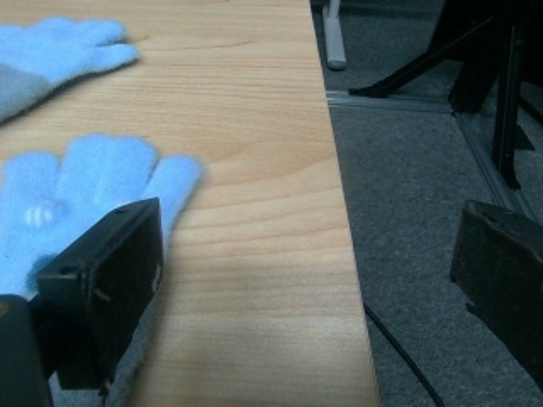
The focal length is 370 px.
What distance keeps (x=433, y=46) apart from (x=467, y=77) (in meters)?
0.147

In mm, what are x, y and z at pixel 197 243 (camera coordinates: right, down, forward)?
(-27, 15, 135)

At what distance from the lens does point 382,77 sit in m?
1.365

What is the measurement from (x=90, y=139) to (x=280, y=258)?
0.319 ft

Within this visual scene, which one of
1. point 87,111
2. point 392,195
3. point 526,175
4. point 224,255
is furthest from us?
point 526,175

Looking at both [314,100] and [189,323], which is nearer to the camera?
[189,323]

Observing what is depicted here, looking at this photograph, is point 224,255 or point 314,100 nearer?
point 224,255

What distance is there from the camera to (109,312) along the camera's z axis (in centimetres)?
6.9

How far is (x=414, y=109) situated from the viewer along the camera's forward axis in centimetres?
125.9

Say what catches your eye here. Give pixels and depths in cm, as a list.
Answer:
- face glove (39, 229): 12.3 cm

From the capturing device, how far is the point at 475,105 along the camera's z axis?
1.220m

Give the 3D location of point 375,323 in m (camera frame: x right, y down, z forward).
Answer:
(0.217, 0.250, 0.769)

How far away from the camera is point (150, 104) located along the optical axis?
0.187m

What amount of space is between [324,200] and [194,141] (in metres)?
0.067

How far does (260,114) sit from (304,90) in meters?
0.034

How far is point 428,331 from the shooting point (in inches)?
30.11

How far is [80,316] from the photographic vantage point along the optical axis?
2.44 inches

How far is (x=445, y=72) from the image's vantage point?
1414mm
